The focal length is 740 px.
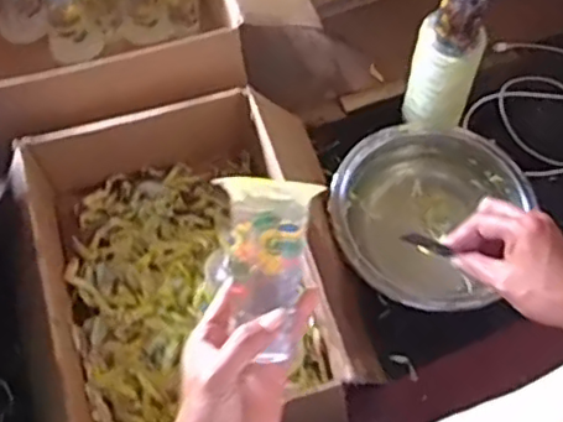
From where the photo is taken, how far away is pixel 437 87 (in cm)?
85.8

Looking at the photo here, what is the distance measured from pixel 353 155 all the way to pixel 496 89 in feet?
0.83

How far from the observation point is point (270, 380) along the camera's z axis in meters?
0.52

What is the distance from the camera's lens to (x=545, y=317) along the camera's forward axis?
0.55 meters

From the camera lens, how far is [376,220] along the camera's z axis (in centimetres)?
84.4

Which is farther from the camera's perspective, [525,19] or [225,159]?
[525,19]

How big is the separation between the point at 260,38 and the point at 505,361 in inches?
20.17

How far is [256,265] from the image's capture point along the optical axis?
493 millimetres

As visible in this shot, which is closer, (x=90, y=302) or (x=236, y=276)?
(x=236, y=276)

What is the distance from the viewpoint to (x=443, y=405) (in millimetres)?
791

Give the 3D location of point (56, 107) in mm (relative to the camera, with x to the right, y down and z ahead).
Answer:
(-249, -116, 825)

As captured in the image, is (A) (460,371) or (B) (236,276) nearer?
(B) (236,276)

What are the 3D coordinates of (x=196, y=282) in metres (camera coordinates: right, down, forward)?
(-0.090, 0.075, 0.795)

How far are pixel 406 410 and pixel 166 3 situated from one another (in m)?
0.58

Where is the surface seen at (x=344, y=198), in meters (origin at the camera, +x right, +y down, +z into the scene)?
(0.072, -0.015, 0.835)

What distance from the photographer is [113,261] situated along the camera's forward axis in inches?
32.65

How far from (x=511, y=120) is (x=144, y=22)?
0.50m

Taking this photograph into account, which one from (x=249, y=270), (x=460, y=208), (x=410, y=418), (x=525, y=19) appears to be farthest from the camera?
(x=525, y=19)

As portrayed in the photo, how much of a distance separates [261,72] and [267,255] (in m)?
0.53

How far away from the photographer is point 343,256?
79.7cm

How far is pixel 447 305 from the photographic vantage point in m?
0.75

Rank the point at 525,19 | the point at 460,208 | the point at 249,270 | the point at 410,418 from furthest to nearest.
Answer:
the point at 525,19
the point at 460,208
the point at 410,418
the point at 249,270

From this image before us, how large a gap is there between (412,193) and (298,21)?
10.12 inches
